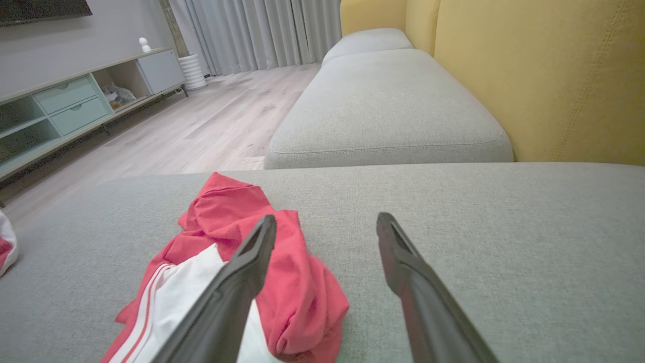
From where this photo was taken, how far away is the spot at column 257, row 78 (m)? Reply in plain English.

The camera is 3.04m from the spot at column 257, row 78.

Give me the depth of the spot at column 490, row 106. In m, please. Reply in plain English.

Roughly 0.64m.

What's the depth of the yellow backrest at column 554, row 75 in this frame (m)? Reply in plain English.

Its depth is about 0.42m.

Tell which is farther away: the spot at column 90, row 60 or the spot at column 308, row 70. Reply in plain English.

The spot at column 308, row 70 lies farther out.

Find the depth of the spot at column 235, row 113. In m, please. Reply in plain English.

About 2.02m.

